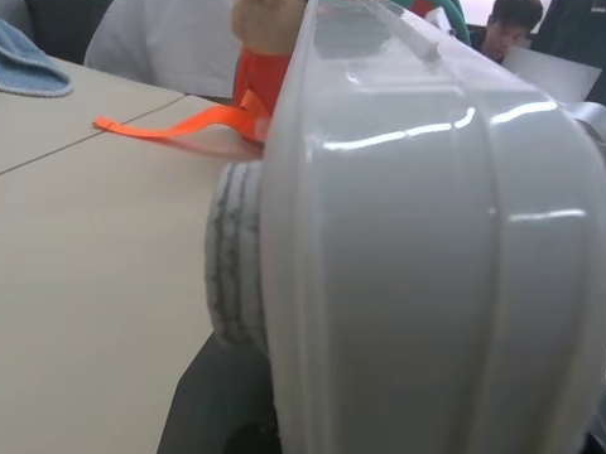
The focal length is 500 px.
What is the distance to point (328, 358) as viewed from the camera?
5.3 cm

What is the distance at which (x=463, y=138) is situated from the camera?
0.057 m

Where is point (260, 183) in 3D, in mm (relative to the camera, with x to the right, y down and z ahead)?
(-5, -5, 60)

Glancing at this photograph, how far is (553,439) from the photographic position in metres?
0.058

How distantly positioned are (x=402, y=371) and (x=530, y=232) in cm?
2.0

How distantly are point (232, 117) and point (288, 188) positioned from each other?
0.487 meters

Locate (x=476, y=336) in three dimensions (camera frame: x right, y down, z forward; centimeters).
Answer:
(1.9, 1.2, 5.4)

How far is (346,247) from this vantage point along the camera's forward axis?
5.1 centimetres

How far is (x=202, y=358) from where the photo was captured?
69 mm

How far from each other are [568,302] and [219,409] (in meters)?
0.043

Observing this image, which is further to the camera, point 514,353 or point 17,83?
point 17,83

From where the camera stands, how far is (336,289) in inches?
2.01

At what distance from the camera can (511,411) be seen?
0.185 ft

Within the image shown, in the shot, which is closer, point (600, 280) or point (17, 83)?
point (600, 280)

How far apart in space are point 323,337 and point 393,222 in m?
0.014

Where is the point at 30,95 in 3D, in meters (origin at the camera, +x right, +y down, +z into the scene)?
(-0.323, -0.157, 0.590)

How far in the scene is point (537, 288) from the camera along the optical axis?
2.05 inches

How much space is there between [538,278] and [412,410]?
20 mm

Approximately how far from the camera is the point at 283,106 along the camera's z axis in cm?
6.5

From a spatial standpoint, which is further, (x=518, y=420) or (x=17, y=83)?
(x=17, y=83)
